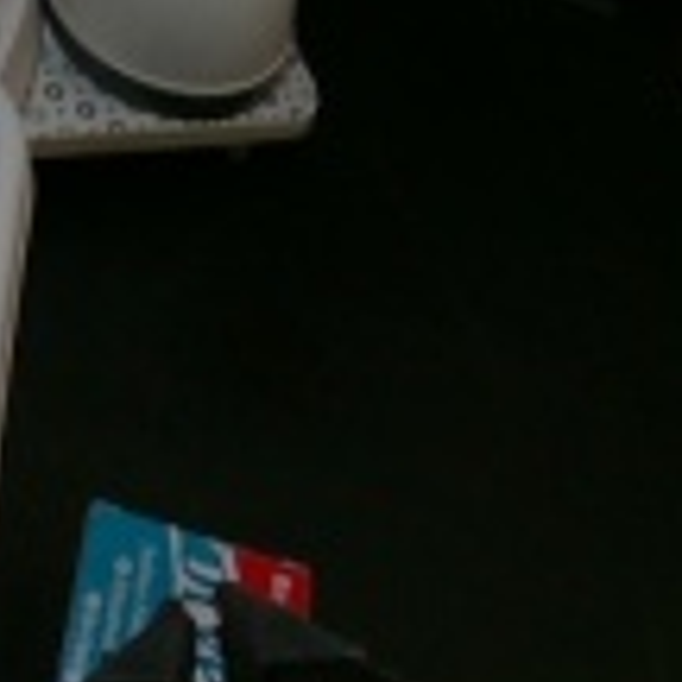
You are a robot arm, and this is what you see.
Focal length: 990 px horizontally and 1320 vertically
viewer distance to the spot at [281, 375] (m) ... 0.429
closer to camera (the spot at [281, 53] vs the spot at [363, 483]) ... spot at [363, 483]
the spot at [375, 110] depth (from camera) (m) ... 0.552
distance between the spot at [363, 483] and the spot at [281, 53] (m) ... 0.165
